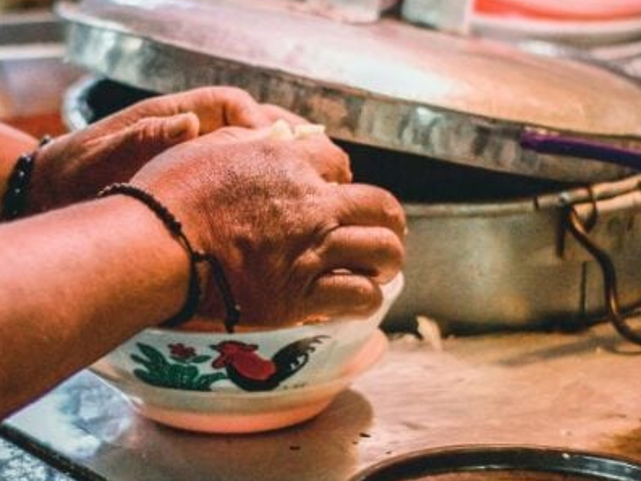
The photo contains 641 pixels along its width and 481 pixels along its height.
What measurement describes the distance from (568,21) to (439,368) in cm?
60

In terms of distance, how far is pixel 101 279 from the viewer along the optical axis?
4.51 feet

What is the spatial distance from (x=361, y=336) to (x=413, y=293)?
23cm

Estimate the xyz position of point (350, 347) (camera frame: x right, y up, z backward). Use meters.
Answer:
(0.02, -0.08, -1.62)

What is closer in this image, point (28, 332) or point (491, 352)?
point (28, 332)

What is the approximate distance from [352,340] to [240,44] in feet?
1.16

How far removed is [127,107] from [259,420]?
0.37 metres

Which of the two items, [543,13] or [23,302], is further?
[543,13]

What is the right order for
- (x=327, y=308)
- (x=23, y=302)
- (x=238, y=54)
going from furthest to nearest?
(x=238, y=54) > (x=327, y=308) > (x=23, y=302)

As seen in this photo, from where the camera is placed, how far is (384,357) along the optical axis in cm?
182

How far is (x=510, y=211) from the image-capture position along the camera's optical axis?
179 cm

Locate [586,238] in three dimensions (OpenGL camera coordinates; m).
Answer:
(0.23, 0.00, -1.82)

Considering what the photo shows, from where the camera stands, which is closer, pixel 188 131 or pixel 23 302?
pixel 23 302

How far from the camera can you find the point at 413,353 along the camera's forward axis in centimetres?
184

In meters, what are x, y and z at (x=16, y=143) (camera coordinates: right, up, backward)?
(-0.27, 0.09, -1.80)

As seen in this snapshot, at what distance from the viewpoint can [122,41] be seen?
1.90 m

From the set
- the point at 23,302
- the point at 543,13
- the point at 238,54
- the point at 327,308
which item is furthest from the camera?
the point at 543,13

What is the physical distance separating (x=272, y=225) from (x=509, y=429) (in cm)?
30

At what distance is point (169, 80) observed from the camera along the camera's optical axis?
1.86 m

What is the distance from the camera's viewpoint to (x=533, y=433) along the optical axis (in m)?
1.67

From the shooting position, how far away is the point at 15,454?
1.66 metres

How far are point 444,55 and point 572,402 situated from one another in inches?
12.9

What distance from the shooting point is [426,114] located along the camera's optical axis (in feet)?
5.73
